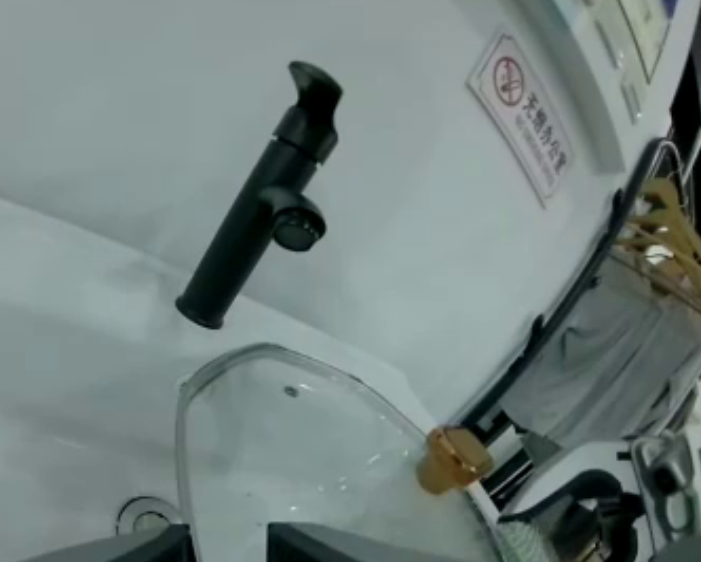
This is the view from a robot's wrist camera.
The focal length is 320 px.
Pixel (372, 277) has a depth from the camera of 0.438 m.
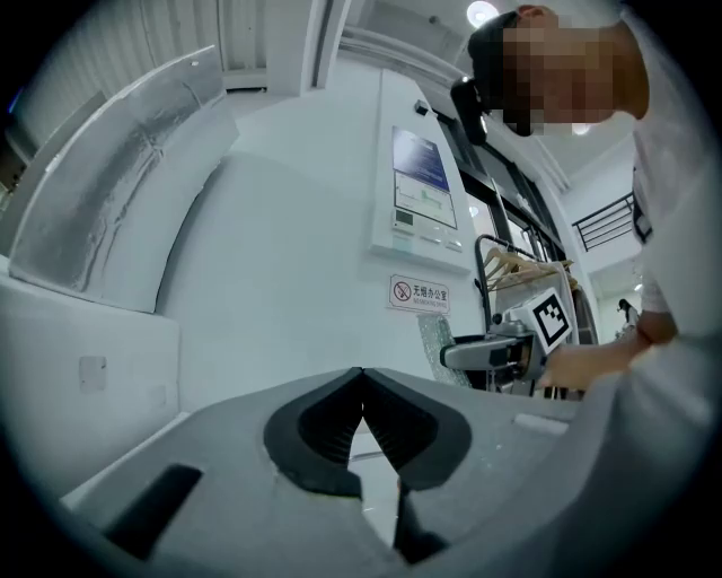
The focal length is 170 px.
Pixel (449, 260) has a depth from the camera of 0.586 m.
